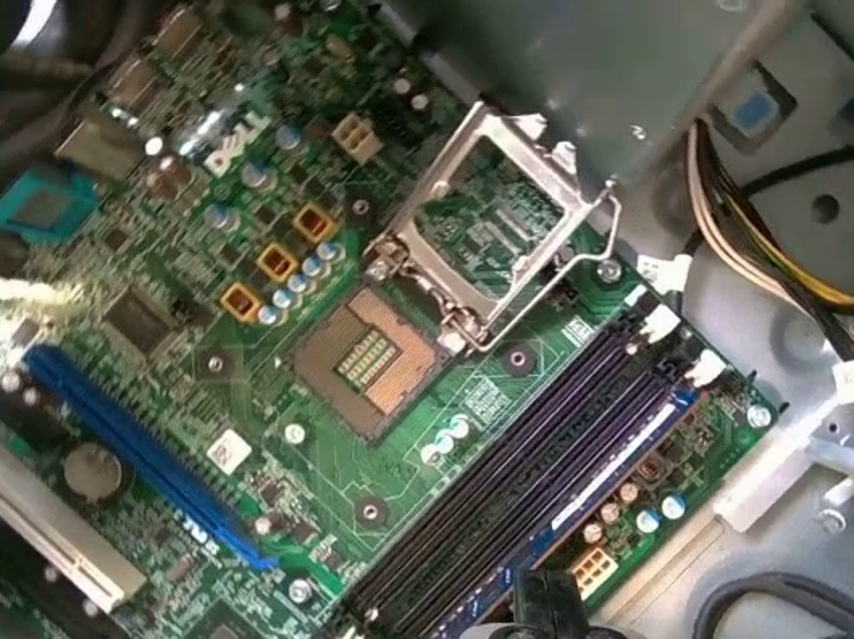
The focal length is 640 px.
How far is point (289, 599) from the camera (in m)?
0.228
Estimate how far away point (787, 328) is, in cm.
22.8
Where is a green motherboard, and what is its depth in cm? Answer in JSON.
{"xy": [212, 297], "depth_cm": 22.0}
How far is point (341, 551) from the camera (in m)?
0.227
